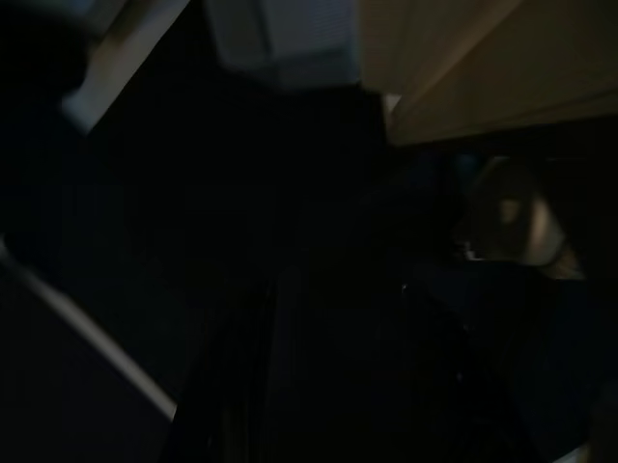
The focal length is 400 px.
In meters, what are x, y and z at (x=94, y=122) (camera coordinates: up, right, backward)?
(0.140, -0.283, -0.508)

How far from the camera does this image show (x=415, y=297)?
102 mm

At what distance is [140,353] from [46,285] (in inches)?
6.44

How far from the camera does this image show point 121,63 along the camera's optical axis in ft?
1.60

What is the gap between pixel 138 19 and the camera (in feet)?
1.54

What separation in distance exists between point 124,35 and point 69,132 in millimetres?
147

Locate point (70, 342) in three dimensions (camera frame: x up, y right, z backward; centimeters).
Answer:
(-16.5, -35.4, -57.5)

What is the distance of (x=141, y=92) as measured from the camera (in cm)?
49.5

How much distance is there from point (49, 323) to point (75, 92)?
13.05 inches

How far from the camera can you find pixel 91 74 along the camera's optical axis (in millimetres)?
495

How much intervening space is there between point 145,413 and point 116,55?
50.1 cm

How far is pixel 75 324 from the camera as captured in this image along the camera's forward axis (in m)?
0.57

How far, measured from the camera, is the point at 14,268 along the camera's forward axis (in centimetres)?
55.6

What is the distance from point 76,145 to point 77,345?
29.0 cm

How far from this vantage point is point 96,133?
51.1 centimetres

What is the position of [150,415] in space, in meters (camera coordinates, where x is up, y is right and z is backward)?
(-0.276, -0.242, -0.584)

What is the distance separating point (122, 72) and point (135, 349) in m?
0.38

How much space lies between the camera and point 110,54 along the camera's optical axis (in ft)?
1.59
